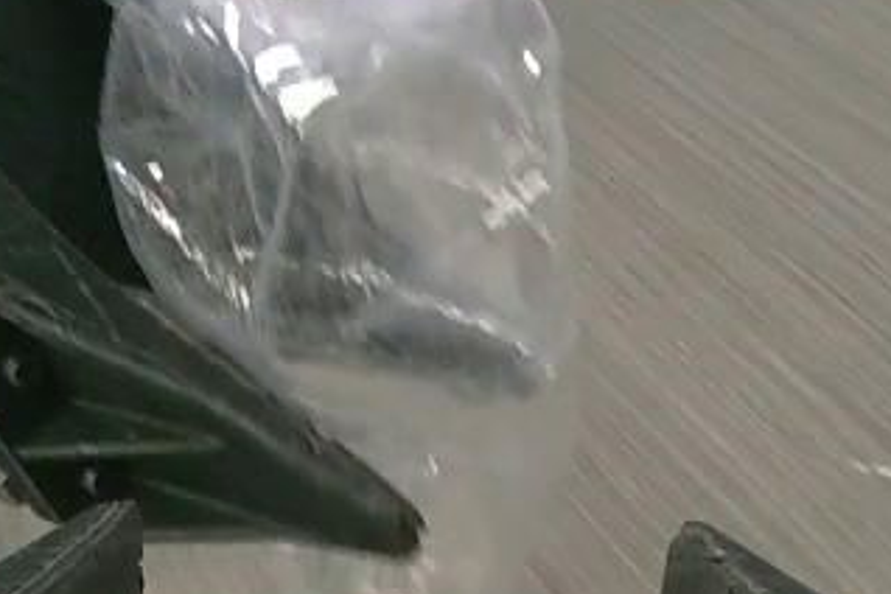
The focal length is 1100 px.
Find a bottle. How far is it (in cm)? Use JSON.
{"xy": [334, 141], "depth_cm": 13.1}
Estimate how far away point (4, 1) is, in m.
0.198
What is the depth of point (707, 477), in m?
0.480
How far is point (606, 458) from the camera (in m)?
0.497
